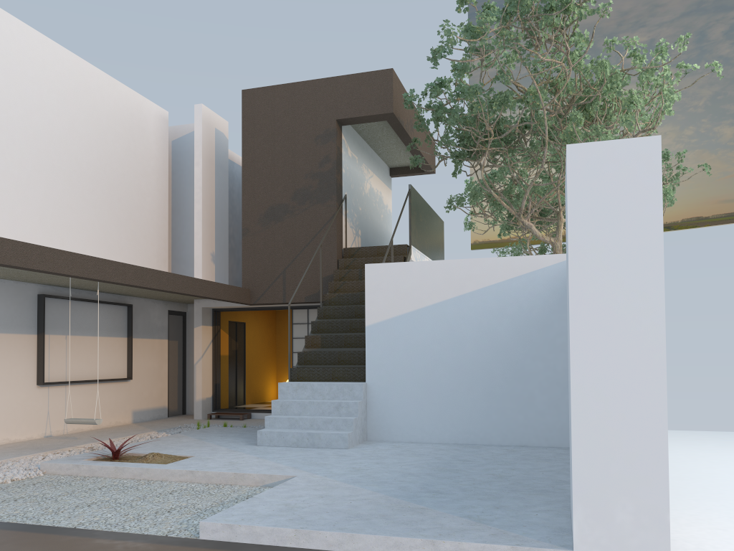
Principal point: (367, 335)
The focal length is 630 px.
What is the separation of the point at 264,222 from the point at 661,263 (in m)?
8.37

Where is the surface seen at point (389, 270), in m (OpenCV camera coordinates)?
(0.29, -0.82, 7.99)

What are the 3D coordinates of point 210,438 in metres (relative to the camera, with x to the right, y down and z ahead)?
(-2.08, 1.36, 8.39)

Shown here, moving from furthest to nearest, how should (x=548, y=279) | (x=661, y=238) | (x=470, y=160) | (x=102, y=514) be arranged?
(x=470, y=160)
(x=548, y=279)
(x=102, y=514)
(x=661, y=238)

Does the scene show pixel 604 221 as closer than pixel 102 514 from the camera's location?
Yes

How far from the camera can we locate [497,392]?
24.8 ft

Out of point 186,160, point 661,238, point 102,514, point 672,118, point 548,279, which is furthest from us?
point 672,118

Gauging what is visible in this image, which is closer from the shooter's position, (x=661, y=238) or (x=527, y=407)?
(x=661, y=238)

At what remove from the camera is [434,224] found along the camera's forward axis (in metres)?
12.6

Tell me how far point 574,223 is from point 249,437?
5.96 metres

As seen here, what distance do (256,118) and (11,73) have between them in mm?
3783

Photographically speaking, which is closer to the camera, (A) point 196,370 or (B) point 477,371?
(B) point 477,371

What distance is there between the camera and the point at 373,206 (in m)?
12.6

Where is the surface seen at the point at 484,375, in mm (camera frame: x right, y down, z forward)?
(1409, 483, 7610)

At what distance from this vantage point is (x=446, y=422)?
25.3 ft

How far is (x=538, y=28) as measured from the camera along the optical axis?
7.50 meters

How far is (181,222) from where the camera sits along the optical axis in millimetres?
12666

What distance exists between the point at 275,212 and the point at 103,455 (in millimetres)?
5403

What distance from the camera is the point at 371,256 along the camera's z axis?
10574 mm

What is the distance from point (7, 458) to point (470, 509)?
5.52m

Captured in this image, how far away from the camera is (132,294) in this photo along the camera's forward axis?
10.6m

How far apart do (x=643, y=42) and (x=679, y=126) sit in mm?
3000

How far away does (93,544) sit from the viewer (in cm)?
622
